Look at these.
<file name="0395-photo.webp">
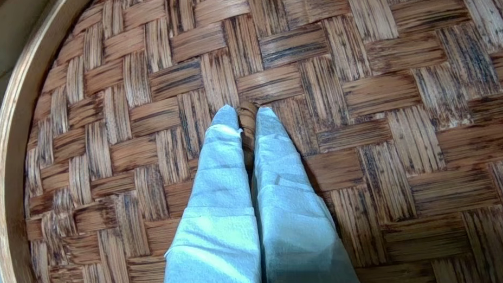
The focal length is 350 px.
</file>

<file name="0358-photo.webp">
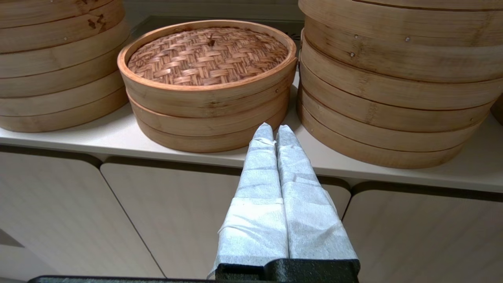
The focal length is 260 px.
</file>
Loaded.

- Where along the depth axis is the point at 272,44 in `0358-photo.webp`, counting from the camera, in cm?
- 41.1 cm
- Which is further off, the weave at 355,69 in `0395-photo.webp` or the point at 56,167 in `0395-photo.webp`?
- the point at 56,167 in `0395-photo.webp`
